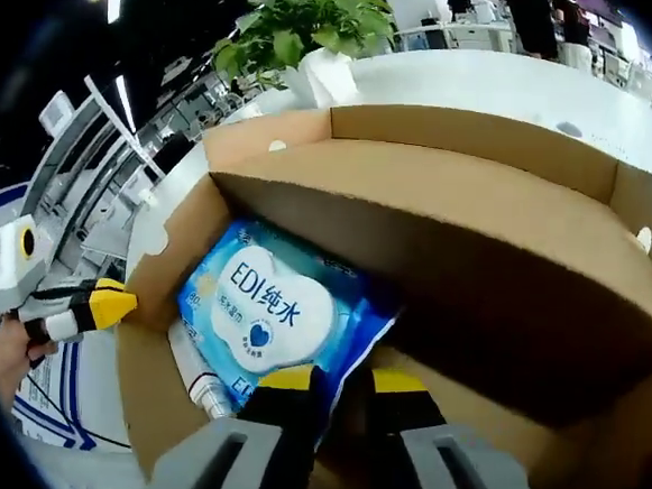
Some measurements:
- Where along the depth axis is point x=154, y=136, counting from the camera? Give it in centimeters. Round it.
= 425
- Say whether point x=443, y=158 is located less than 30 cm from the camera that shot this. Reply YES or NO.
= YES.
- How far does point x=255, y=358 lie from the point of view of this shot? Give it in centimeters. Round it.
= 13
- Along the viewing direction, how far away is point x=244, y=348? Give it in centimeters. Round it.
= 13
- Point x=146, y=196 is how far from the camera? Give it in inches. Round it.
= 32
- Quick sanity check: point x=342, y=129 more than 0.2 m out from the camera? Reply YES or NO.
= YES.
